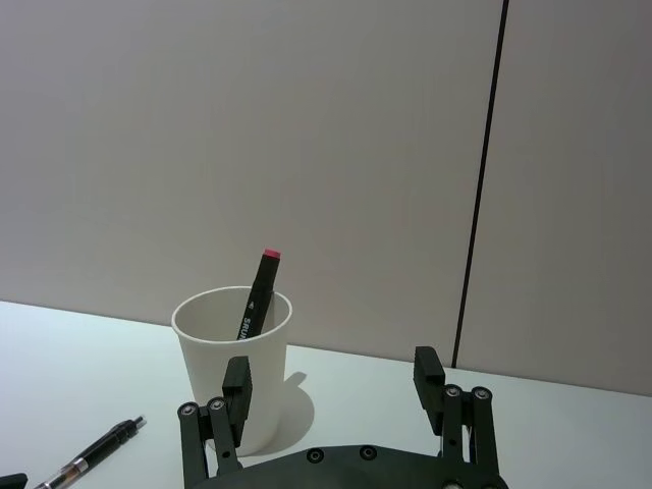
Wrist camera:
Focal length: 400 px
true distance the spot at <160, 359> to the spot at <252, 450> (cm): 18
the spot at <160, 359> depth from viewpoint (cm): 44
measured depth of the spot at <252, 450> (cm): 32
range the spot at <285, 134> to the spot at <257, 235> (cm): 11
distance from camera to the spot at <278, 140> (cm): 39
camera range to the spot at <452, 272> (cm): 39
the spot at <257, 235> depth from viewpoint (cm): 43
